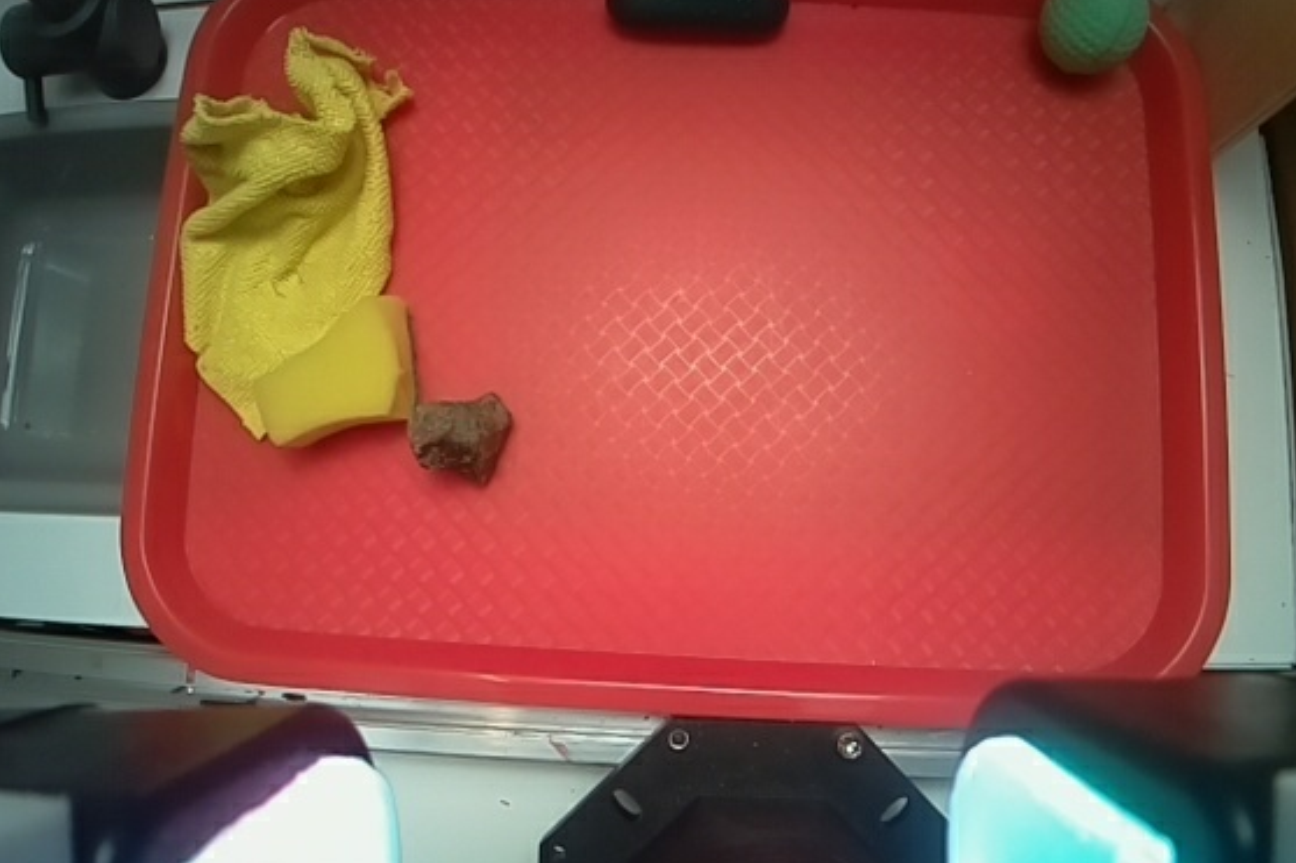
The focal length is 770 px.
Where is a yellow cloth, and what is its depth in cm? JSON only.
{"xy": [287, 224], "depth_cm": 27.8}
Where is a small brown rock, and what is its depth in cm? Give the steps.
Pixel: (464, 436)
Endpoints: (446, 470), (467, 401)
Apparent span = sqrt((467 - 446)^2 + (470 - 401)^2) = 72 px
Actual span: about 2.5 cm
Depth = focal length * actual span / apparent span = 770 * 2.5 / 72 = 26.7 cm
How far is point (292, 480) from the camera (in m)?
0.278
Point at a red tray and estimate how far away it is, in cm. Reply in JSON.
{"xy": [703, 643], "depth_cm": 27.0}
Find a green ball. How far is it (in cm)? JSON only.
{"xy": [1097, 19], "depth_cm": 26.4}
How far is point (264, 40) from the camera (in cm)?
29.8
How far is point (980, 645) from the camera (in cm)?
26.8
